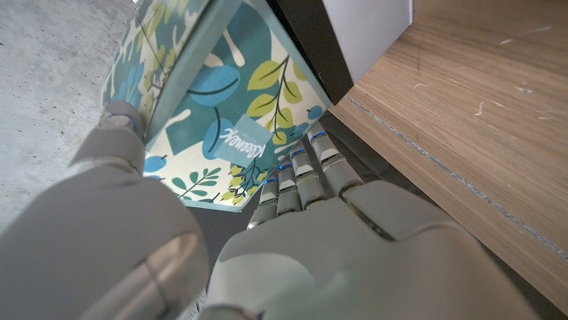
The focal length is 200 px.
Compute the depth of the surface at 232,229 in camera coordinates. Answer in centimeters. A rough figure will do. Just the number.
84
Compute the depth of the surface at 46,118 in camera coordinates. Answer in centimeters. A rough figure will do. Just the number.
70
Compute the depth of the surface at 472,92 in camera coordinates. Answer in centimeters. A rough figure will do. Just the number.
16
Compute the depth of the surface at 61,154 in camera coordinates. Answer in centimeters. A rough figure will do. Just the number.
78
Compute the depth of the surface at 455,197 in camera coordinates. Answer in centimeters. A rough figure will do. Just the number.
36
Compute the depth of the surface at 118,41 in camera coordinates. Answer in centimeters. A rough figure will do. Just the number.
66
